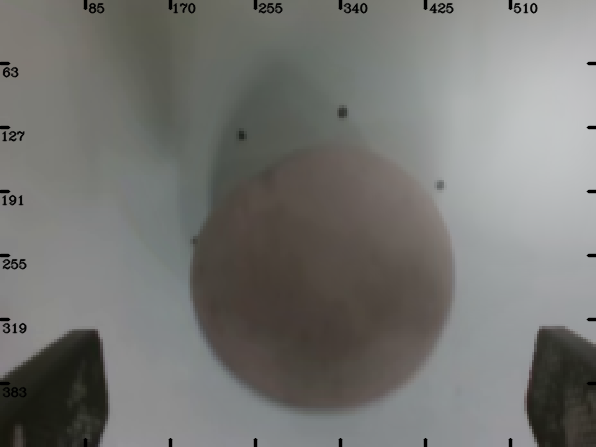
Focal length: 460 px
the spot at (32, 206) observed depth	158 millimetres
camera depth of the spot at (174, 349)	169 millimetres
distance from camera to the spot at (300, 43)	145 millimetres
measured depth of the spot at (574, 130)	148 millimetres
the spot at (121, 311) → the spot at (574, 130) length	162 millimetres
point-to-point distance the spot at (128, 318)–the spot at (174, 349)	20 millimetres
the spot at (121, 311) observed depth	165 millimetres
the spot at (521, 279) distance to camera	158 millimetres
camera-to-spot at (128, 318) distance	166 millimetres
